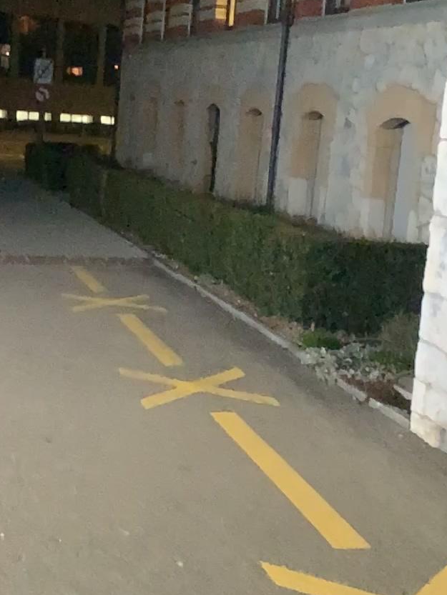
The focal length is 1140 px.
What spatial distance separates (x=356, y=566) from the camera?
13.7 ft

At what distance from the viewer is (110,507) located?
460 cm

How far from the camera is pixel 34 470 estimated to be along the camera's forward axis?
5.00 metres

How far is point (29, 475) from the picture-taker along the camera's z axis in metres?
4.92
